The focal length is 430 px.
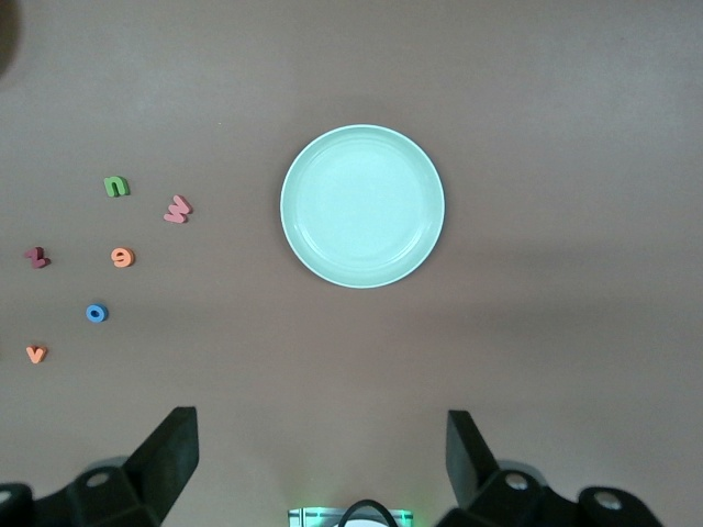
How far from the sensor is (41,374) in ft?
2.003

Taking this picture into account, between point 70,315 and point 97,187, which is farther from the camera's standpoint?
point 70,315

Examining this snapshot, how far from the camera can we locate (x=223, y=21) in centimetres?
48.5

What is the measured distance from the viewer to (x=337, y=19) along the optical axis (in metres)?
0.483

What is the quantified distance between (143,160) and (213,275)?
0.167 meters

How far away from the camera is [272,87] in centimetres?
50.3

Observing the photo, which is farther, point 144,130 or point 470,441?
point 144,130

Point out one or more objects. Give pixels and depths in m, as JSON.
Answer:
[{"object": "green plate", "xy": [361, 208], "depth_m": 0.536}]

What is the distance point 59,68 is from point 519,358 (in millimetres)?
692

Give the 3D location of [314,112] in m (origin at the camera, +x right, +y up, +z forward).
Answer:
(-0.048, 0.184, 0.510)

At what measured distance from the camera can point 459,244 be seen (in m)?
0.551

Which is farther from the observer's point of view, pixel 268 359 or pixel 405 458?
pixel 405 458

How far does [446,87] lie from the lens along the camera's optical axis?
1.644 ft

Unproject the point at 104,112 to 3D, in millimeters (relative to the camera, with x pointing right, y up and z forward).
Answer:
(-304, 186, 513)

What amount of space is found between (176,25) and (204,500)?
2.215ft

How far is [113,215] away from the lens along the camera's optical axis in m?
0.547

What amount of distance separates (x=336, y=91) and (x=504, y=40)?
203 mm

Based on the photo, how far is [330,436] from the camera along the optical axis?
633 mm
